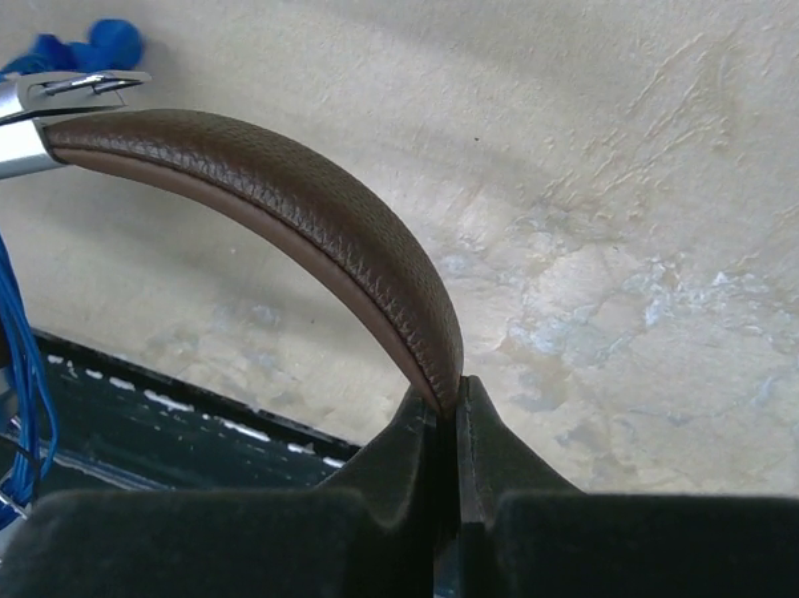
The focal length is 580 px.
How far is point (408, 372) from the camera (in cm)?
11.6
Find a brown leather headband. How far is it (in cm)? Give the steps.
Location: (205, 156)
Endpoints: (124, 113), (460, 336)
Apparent size = sqrt((460 - 124)^2 + (336 - 113)^2) = 403 px
Actual size ≈ 7.8 cm
Depth = focal length * actual size / apparent size = 580 * 7.8 / 403 = 11.2 cm
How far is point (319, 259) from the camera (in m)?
0.107
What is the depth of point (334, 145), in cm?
21.2
